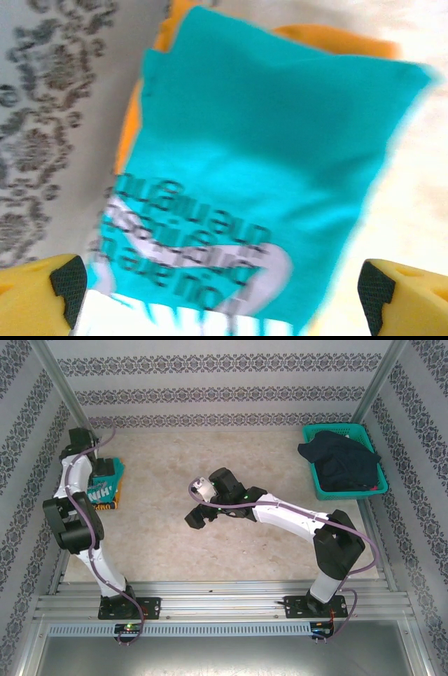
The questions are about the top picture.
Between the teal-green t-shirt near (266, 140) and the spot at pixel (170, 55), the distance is 8.3 cm.
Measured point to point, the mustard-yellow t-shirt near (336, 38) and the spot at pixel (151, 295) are 19.1 cm apart.
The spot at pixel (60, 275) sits 8.2 cm from the camera.
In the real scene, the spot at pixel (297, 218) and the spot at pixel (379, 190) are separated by 9.2 cm, point to point.
